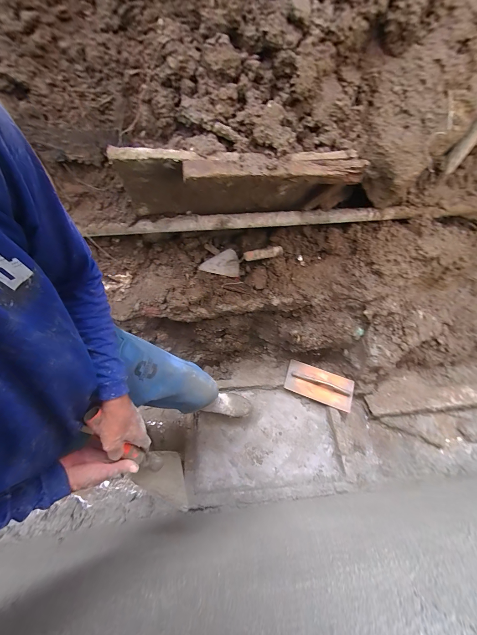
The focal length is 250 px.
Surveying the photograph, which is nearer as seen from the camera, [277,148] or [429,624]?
[429,624]

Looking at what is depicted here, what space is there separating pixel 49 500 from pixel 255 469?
888 mm

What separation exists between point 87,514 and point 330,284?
1.35 m

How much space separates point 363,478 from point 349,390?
37.7 cm

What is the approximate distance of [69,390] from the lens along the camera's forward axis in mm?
344

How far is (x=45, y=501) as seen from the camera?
0.40m

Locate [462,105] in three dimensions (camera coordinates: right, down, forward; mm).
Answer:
(542, -513, 616)

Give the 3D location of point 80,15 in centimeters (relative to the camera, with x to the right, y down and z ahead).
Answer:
(-38.8, -73.9, 62.1)

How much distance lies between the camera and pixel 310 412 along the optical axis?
48.66 inches

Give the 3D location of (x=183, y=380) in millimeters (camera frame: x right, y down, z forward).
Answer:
(-142, 162, 653)

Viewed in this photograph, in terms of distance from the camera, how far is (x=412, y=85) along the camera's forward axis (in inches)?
23.77

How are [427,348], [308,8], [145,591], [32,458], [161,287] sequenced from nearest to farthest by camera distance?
1. [32,458]
2. [145,591]
3. [308,8]
4. [161,287]
5. [427,348]

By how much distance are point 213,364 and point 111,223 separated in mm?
766

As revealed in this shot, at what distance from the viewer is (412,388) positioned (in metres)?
1.29

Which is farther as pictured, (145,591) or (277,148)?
(277,148)

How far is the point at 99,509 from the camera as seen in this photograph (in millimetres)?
1042

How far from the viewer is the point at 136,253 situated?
0.94 metres

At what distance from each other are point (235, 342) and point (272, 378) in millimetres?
289

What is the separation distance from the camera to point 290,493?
3.410 ft

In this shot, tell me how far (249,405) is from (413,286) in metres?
0.87

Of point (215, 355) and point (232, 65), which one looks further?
point (215, 355)

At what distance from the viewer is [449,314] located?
46.04 inches

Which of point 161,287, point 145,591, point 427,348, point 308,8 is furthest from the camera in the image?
point 427,348
